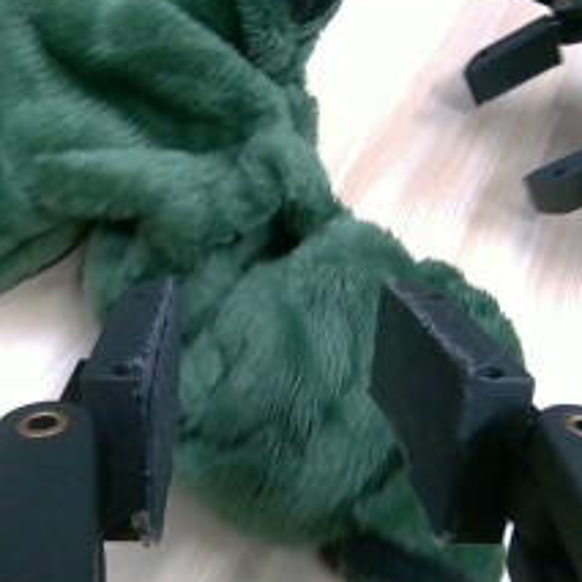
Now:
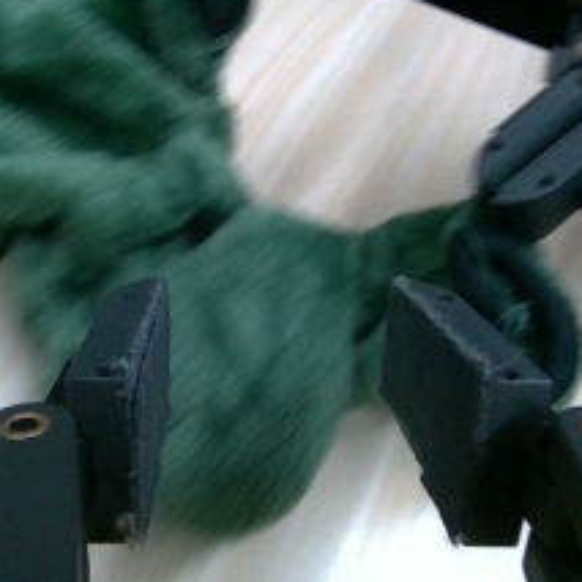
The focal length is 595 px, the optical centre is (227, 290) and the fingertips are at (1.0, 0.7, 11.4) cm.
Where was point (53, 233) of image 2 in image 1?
[135, 228]
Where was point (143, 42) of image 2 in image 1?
[229, 32]
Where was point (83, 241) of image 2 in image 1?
[165, 237]
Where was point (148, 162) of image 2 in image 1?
[233, 155]
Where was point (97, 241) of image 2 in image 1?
[179, 237]
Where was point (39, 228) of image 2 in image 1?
[122, 222]
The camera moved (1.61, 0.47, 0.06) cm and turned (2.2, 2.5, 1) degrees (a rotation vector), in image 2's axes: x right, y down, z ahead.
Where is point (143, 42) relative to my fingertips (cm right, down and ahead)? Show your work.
Same point in image 1: (229, 32)
Lens distortion: small
With the camera's turn undone = (229, 32) rotated by (-2.2, -2.5, -1) degrees = (199, 59)
Parallax in x = 199 - 143 = 56 px
Pixels from centre = 199 - 227 = -28 px
Depth = (focal length · move right - pixels from centre · move ahead) / parallax = (595 · 1.61 - (-28) · 0.06) / 56 = (957.95 - (-1.68)) / 56 = 959.63 / 56 = 17.1 cm
Right of the camera = (x - centre x) · depth / focal length = (143 - 227) · 17.1 / 595 = -2.4 cm
Down from the camera = (y - centre y) · depth / focal length = (42 - 290) · 17.1 / 595 = -7.1 cm
Offset = (right, down, depth) - fingertips = (-2.4, -7.1, 17.1) - (1.0, 0.7, 11.4) = (-3.4, -7.8, 5.7) cm
If I closed now, would that point be between the fingertips? no
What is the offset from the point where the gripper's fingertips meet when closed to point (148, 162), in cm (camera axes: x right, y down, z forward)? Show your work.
Same point in image 1: (233, 155)
Lens distortion: small
With the camera's turn undone = (233, 155) rotated by (-2.2, -2.5, -1) degrees = (205, 179)
Parallax in x = 205 - 148 = 57 px
Pixels from centre = 205 - 227 = -22 px
Depth = (focal length · move right - pixels from centre · move ahead) / parallax = (595 · 1.61 - (-22) · 0.06) / 57 = (957.95 - (-1.32)) / 57 = 959.27 / 57 = 16.8 cm
Right of the camera = (x - centre x) · depth / focal length = (148 - 227) · 16.8 / 595 = -2.2 cm
Down from the camera = (y - centre y) · depth / focal length = (162 - 290) · 16.8 / 595 = -3.6 cm
Offset = (right, down, depth) - fingertips = (-2.2, -3.6, 16.8) - (1.0, 0.7, 11.4) = (-3.2, -4.3, 5.4) cm
If I closed now, would that point be between the fingertips? no
